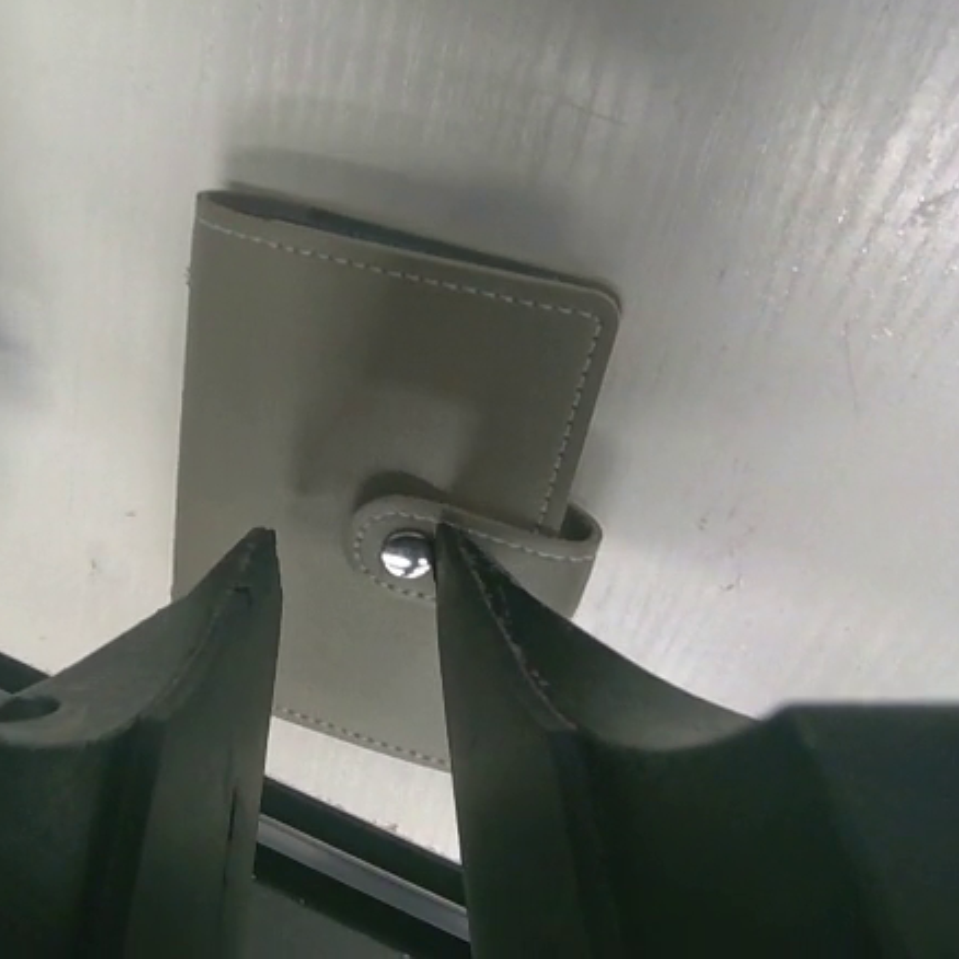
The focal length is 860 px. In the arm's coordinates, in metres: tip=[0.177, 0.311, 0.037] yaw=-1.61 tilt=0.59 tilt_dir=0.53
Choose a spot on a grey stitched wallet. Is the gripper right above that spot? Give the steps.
Grey stitched wallet: at (364, 368)
Where the gripper would land: (382, 516)
Gap right in the picture ≈ -0.003 m
Gap up in the picture ≈ 0.028 m
Picture right, in the arm's axes = (cos(yaw), sin(yaw)) = (cos(-1.61), sin(-1.61)) = (-0.039, -0.999)
Picture up, in the arm's axes = (-sin(yaw), cos(yaw)) = (0.999, -0.039)
Move = gap right × picture right + gap up × picture up = -0.003 × (-0.039, -0.999) + 0.028 × (0.999, -0.039) = (0.028, 0.002) m
New position = tip + move = (0.177, 0.311) + (0.028, 0.002) = (0.205, 0.313) m
Length of the move = √(0.028² + 0.002²) = 0.028 m
Lined up (within 0.02 m)? 0.028 ≥ 0.02, so no
